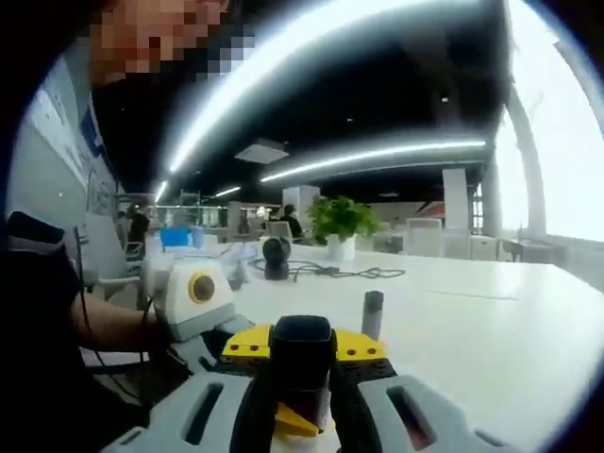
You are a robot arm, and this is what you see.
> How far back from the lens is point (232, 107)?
2.34 meters
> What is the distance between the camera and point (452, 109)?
2.02 meters
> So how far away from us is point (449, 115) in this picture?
2.18 meters
